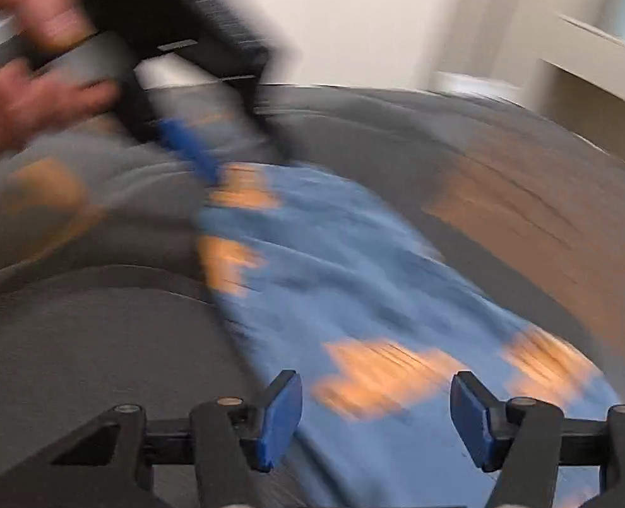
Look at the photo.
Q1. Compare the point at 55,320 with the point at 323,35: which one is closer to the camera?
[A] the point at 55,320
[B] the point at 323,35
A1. [A] the point at 55,320

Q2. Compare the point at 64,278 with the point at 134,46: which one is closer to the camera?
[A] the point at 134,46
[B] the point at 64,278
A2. [A] the point at 134,46

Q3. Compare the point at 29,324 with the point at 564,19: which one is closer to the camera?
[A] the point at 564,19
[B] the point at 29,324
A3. [B] the point at 29,324

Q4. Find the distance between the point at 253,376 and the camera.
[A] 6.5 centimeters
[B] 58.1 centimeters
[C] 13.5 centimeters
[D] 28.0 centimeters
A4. [D] 28.0 centimeters

